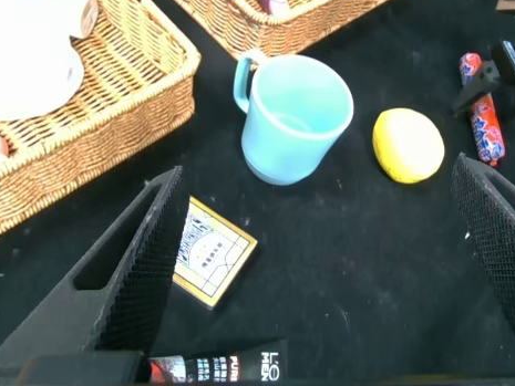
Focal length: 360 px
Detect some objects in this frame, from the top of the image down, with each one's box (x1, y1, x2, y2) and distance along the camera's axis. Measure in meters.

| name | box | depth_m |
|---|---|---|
| light blue mug | [234, 50, 353, 186] | 0.325 |
| red snack wrapper | [460, 53, 505, 167] | 0.403 |
| yellow lemon | [373, 108, 444, 184] | 0.342 |
| black tube | [150, 340, 287, 383] | 0.253 |

